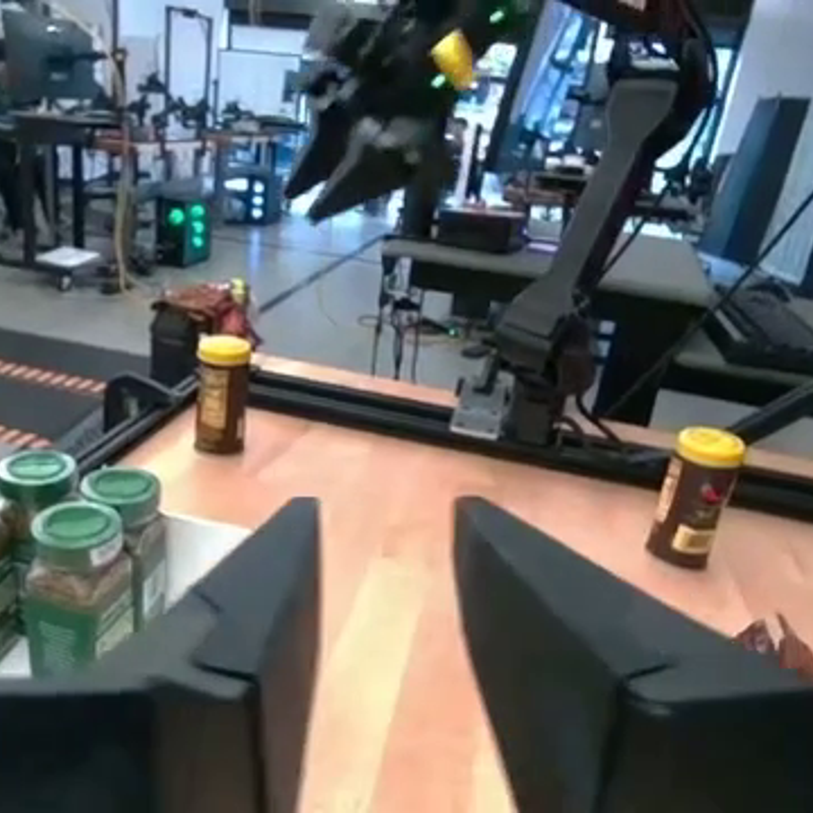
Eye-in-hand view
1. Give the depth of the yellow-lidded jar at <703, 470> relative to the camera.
560 millimetres
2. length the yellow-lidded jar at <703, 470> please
113 millimetres
